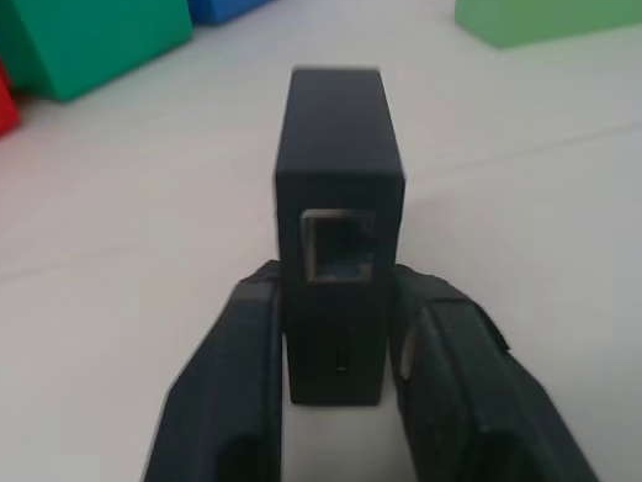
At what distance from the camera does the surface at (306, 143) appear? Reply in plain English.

It's 80mm away.

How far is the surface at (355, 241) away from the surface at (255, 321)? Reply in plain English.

Straight line: 21mm.

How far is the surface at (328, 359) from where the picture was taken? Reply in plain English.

91mm.

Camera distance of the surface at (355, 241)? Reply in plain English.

Close to 80mm.

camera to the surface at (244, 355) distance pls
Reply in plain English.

Estimated at 66mm.

